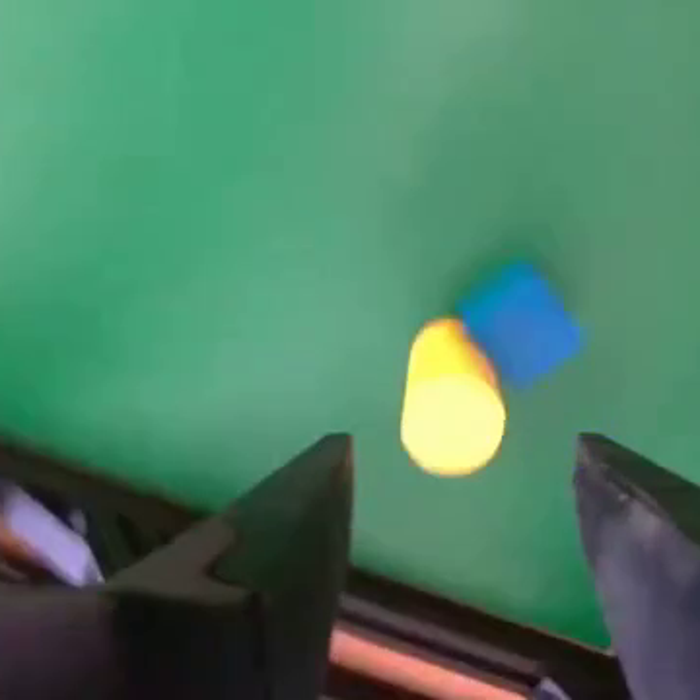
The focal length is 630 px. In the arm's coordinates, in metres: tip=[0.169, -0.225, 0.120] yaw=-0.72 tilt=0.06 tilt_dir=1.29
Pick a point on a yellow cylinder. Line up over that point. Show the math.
Yellow cylinder: pixel (454, 417)
Spot straight below the gripper: (449, 303)
Error right in the picture ≈ 0.000 m
Error up in the picture ≈ -0.020 m
Picture right, in the arm's axes = (cos(yaw), sin(yaw)) = (cos(-0.72), sin(-0.72)) = (0.752, -0.659)
Picture up, in the arm's axes = (-sin(yaw), cos(yaw)) = (0.659, 0.752)
Move = error right · picture right + error up · picture up = 0.000 · (0.752, -0.659) + (-0.020) · (0.659, 0.752) = (-0.013, -0.015) m
Target = tip + move = (0.169, -0.225) + (-0.013, -0.015) = (0.156, -0.240) m
Length of the move = √((-0.013)² + (-0.015)²) = 0.01985 m
Lined up before the move (within 0.02 m)? 0.01985 < 0.02, so yes
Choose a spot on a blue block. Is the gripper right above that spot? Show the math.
Blue block: pixel (522, 329)
Spot straight below the gripper: (449, 303)
Error right in the picture ≈ 0.023 m
Error up in the picture ≈ -0.002 m
Picture right, in the arm's axes = (cos(yaw), sin(yaw)) = (cos(-0.72), sin(-0.72)) = (0.752, -0.659)
Picture up, in the arm's axes = (-sin(yaw), cos(yaw)) = (0.659, 0.752)
Move = error right · picture right + error up · picture up = 0.023 · (0.752, -0.659) + (-0.002) · (0.659, 0.752) = (0.016, -0.017) m
Target = tip + move = (0.169, -0.225) + (0.016, -0.017) = (0.185, -0.242) m
Length of the move = √(0.016² + (-0.017)²) = 0.023 m
Lined up (within 0.02 m)? 0.023 ≥ 0.02, so no
